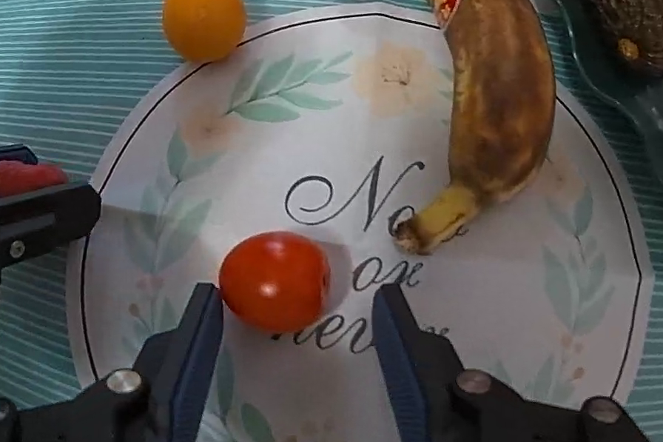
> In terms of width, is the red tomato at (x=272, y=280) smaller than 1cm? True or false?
false
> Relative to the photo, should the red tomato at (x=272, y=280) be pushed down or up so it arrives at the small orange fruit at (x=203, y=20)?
up
